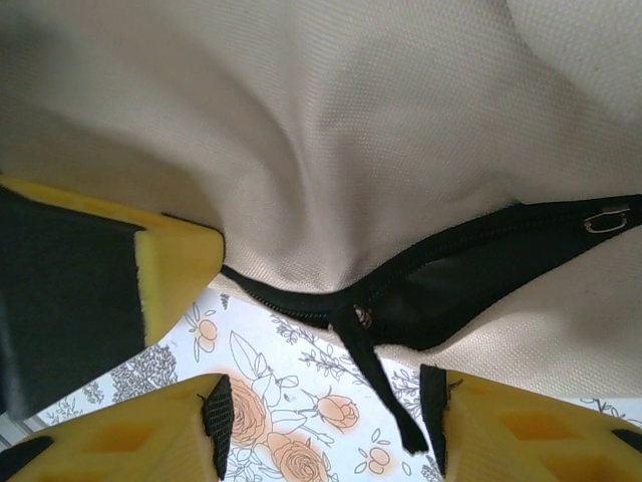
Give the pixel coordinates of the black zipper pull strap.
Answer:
(379, 382)

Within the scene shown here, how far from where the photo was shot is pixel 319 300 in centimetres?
13.2

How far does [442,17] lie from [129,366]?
22.4 centimetres

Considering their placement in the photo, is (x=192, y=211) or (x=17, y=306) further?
(x=192, y=211)

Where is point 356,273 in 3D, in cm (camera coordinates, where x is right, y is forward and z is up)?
(1.1, 12.8, -1.1)

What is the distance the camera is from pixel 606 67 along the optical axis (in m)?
0.07

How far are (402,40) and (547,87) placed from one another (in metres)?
0.03

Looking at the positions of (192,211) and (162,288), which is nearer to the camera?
(162,288)

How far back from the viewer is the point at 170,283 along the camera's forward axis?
113 millimetres

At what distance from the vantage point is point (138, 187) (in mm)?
146

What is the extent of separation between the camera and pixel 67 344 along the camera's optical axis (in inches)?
3.58

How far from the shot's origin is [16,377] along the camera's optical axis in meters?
0.08

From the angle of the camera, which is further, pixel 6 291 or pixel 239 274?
pixel 239 274

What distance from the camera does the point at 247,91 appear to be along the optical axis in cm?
11.9

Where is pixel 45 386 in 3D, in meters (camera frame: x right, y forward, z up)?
(-0.063, 0.088, -0.033)

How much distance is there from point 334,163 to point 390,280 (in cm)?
4.2

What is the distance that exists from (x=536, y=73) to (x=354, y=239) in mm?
65

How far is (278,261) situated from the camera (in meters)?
0.13
